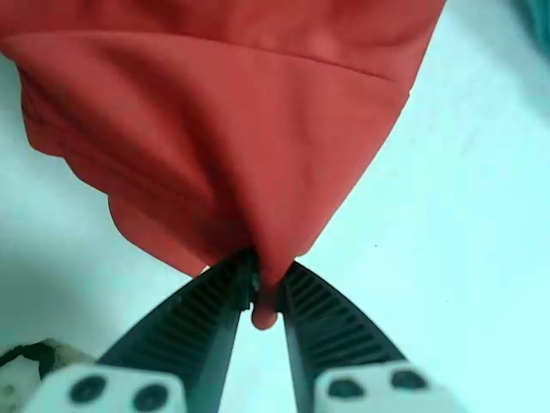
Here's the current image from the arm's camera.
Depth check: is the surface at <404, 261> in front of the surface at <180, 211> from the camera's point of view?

No.

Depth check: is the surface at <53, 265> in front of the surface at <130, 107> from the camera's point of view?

No.

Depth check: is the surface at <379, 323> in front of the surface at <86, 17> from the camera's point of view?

No.

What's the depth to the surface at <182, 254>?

0.166 m.

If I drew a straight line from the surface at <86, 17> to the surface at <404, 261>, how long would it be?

0.181 m.

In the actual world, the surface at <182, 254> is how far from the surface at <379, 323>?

0.113 m.

